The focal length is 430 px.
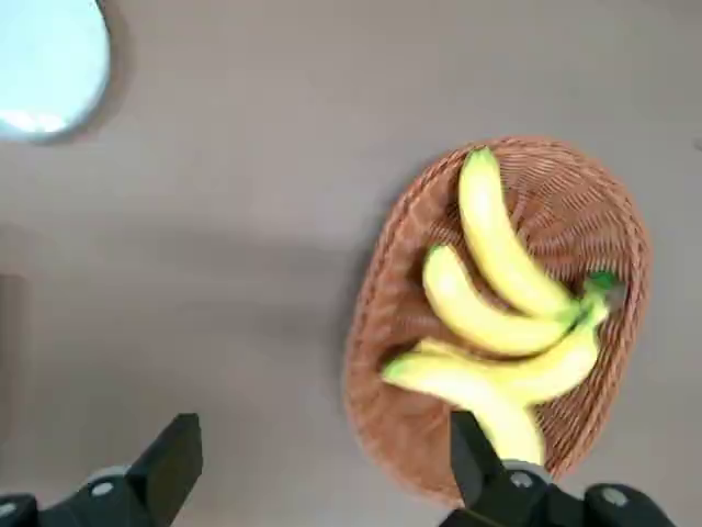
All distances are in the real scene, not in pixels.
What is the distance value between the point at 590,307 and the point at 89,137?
1.691 ft

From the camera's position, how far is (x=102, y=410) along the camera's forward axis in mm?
462

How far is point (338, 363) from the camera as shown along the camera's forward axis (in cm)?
44.8

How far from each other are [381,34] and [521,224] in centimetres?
23.2

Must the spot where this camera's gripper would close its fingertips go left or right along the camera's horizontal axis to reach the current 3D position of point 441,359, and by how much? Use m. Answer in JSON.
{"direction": "right", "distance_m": 0.088}

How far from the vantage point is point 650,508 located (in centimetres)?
8.6

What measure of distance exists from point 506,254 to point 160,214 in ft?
1.13

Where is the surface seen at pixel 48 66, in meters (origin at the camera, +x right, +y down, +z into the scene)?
(-0.308, -0.201, 0.427)

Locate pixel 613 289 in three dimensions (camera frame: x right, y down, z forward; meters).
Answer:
(0.225, 0.021, 0.364)

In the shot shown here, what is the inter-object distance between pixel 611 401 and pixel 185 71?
517mm

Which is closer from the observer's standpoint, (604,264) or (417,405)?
(604,264)

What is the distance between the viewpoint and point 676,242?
42.2cm

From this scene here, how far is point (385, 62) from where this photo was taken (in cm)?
41.9

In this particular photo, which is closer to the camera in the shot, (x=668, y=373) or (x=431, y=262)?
(x=431, y=262)

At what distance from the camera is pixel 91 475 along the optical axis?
1.532ft

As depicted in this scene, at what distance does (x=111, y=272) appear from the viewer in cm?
44.9

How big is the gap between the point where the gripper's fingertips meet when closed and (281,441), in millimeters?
337

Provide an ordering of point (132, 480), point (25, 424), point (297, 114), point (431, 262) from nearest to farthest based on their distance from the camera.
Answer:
1. point (132, 480)
2. point (431, 262)
3. point (297, 114)
4. point (25, 424)

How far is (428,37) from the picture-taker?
16.36 inches

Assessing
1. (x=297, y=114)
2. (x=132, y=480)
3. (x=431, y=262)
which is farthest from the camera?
(x=297, y=114)

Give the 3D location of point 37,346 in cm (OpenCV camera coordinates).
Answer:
(-34.3, 8.8, 45.8)

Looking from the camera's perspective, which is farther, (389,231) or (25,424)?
(25,424)

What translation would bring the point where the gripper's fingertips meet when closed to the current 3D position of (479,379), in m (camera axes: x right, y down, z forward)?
(0.120, 0.045, 0.216)

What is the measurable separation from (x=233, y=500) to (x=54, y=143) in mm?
427

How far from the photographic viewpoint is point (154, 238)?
44.4 centimetres

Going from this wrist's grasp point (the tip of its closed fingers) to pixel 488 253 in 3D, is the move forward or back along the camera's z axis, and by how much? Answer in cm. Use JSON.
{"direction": "forward", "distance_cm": 21.7}

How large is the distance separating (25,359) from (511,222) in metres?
0.53
